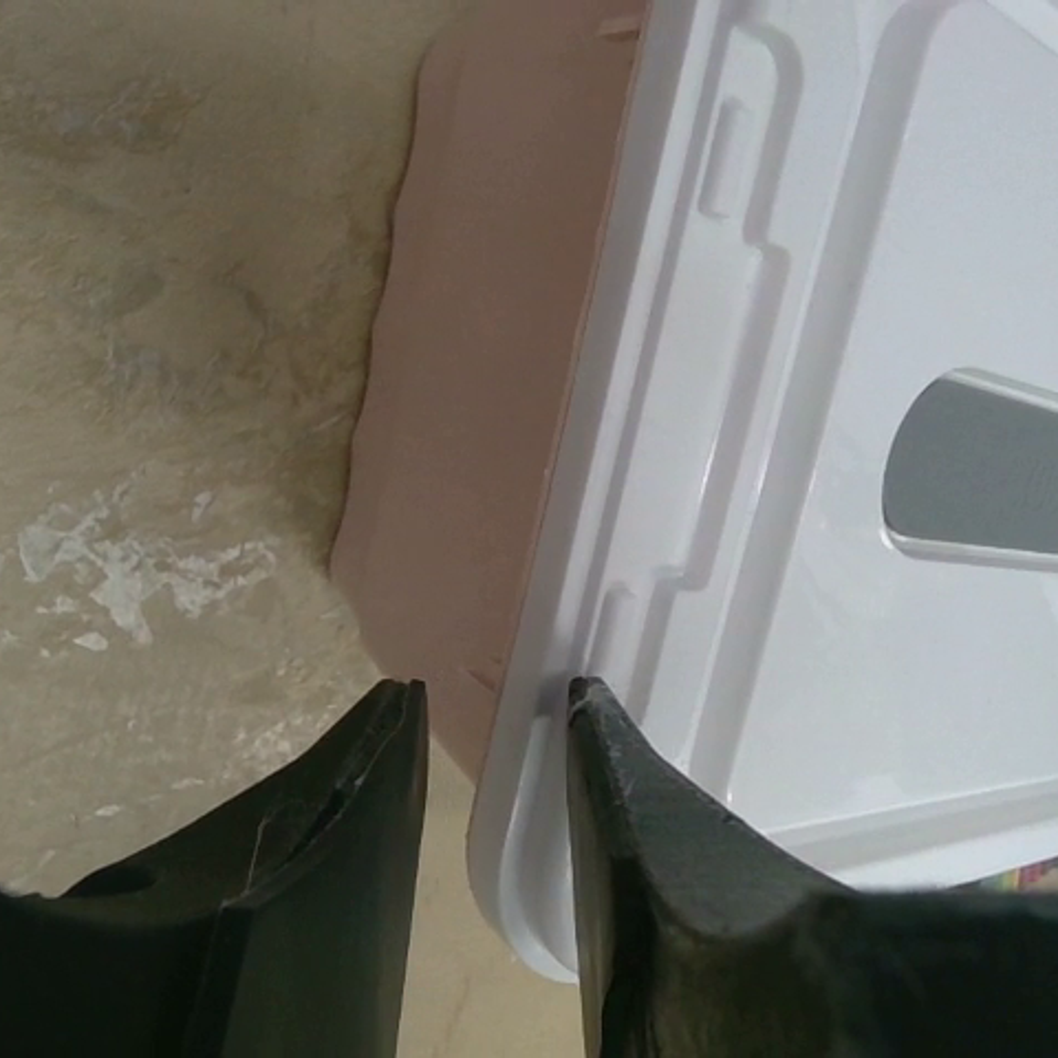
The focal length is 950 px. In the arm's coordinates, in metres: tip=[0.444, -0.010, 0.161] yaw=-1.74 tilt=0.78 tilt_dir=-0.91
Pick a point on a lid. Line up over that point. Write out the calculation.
Lid: pixel (1008, 232)
Going straight down, the gripper lands at: (495, 698)
Offset right in the picture ≈ 0.101 m
Offset up in the picture ≈ 0.071 m
Picture right, in the arm's axes = (cos(yaw), sin(yaw)) = (cos(-1.74), sin(-1.74)) = (-0.168, -0.986)
Picture up, in the arm's axes = (-sin(yaw), cos(yaw)) = (0.986, -0.168)
Move = offset right × picture right + offset up × picture up = 0.101 × (-0.168, -0.986) + 0.071 × (0.986, -0.168) = (0.053, -0.112) m
Target = tip + move = (0.444, -0.010) + (0.053, -0.112) = (0.497, -0.122) m
Length of the move = √(0.053² + (-0.112)²) = 0.124 m
Lined up already (within 0.02 m)? 0.124 ≥ 0.02, so no
